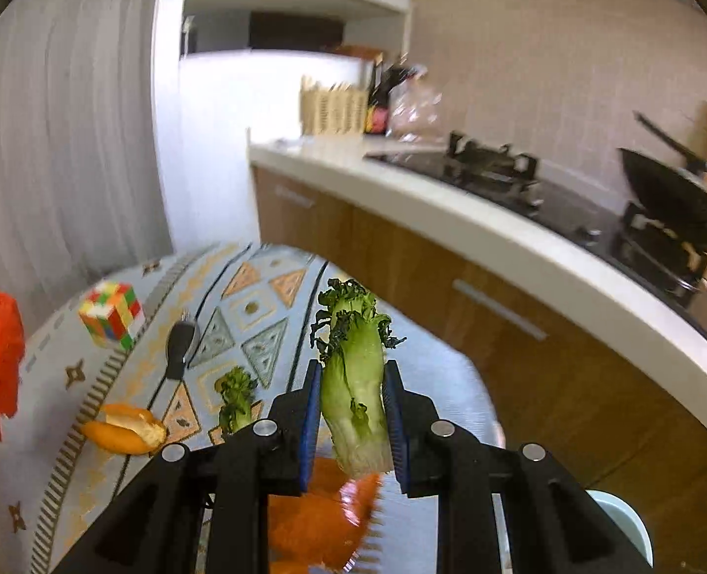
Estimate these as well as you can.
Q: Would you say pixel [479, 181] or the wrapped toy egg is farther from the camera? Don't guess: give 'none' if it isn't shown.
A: none
Q: Distance of pixel [159, 226] from the lens (cm)?
A: approximately 89.9 cm
Q: Can you tell how far the lettuce stump is from the camera (cm)? Don't guess: give 'none' if it isn't shown.
A: approximately 10.6 cm
Q: Pixel [344, 133] and pixel [269, 384]: which of them is farther from the lens?
A: pixel [344, 133]
